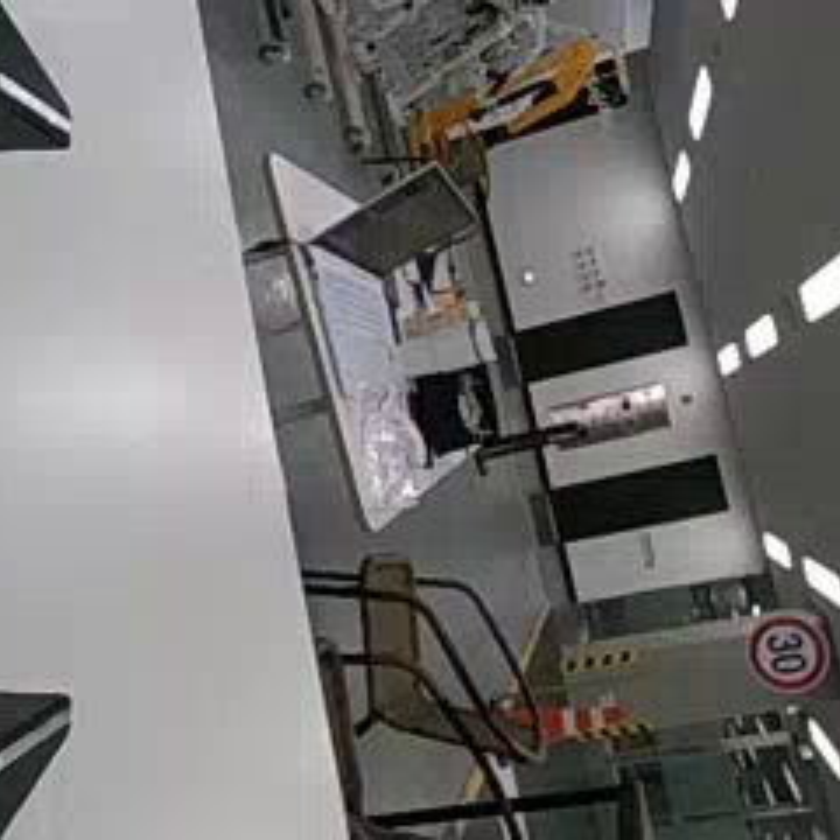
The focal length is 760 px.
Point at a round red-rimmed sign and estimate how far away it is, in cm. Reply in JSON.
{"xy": [789, 649], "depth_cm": 435.5}
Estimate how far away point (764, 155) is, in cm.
569.6
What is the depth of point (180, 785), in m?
0.435
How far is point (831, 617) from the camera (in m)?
6.944
